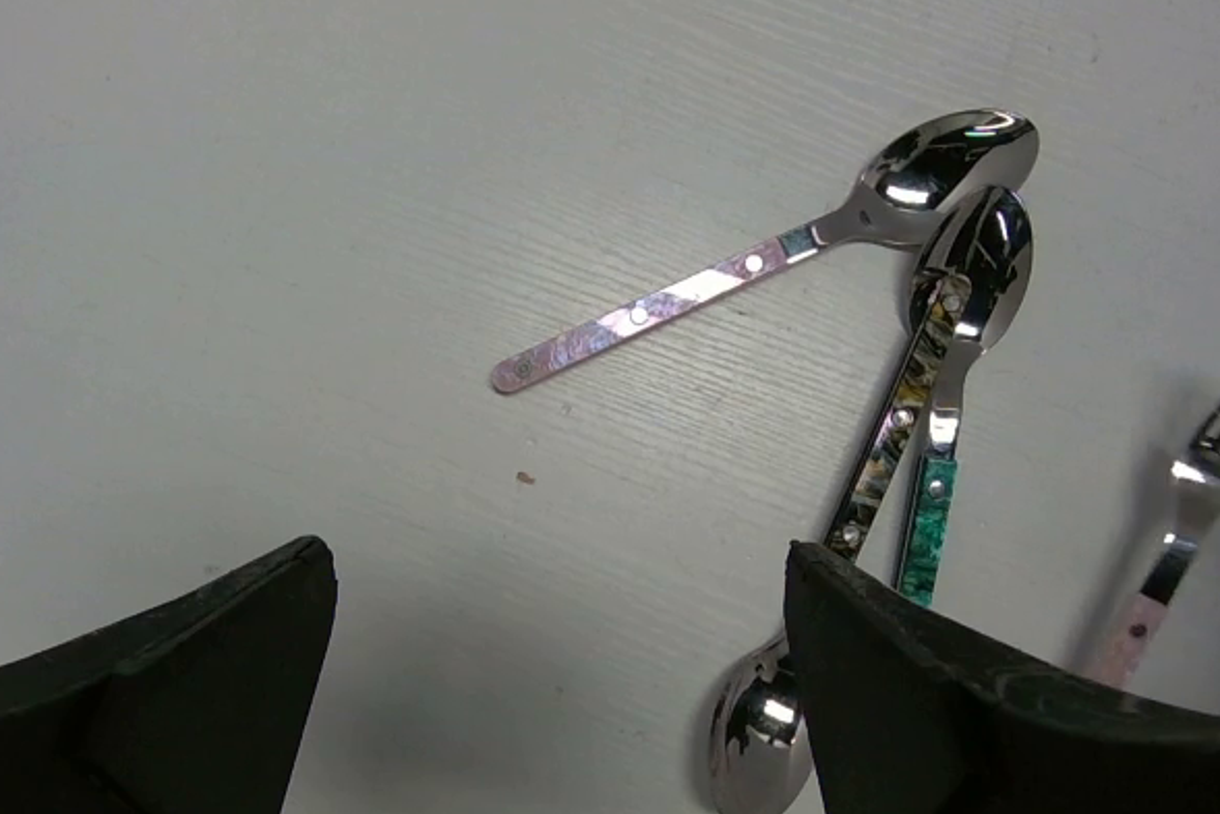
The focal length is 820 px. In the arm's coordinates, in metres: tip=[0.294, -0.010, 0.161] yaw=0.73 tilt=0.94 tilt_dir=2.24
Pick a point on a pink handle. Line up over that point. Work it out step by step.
Pink handle: pixel (1123, 647)
Spot straight below the gripper: (545, 533)
Error right in the image ≈ 0.219 m
Error up in the image ≈ -0.045 m
Image right, in the arm's axes = (cos(yaw), sin(yaw)) = (cos(0.73), sin(0.73)) = (0.745, 0.667)
Image up, in the arm's axes = (-sin(yaw), cos(yaw)) = (-0.667, 0.745)
Move = error right × image right + error up × image up = 0.219 × (0.745, 0.667) + (-0.045) × (-0.667, 0.745) = (0.193, 0.113) m
Goal = tip + move = (0.294, -0.010) + (0.193, 0.113) = (0.487, 0.103) m
Length of the move = √(0.193² + 0.113²) = 0.224 m
Lined up before the move (within 0.02 m)? 0.224 ≥ 0.02, so no
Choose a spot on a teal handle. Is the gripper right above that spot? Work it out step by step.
Teal handle: pixel (935, 485)
Spot straight below the gripper: (545, 533)
Error right in the image ≈ 0.141 m
Error up in the image ≈ 0.016 m
Image right, in the arm's axes = (cos(yaw), sin(yaw)) = (cos(0.73), sin(0.73)) = (0.745, 0.667)
Image up, in the arm's axes = (-sin(yaw), cos(yaw)) = (-0.667, 0.745)
Move = error right × image right + error up × image up = 0.141 × (0.745, 0.667) + 0.016 × (-0.667, 0.745) = (0.094, 0.106) m
Goal = tip + move = (0.294, -0.010) + (0.094, 0.106) = (0.388, 0.096) m
Length of the move = √(0.094² + 0.106²) = 0.142 m
Lined up (within 0.02 m)? 0.142 ≥ 0.02, so no
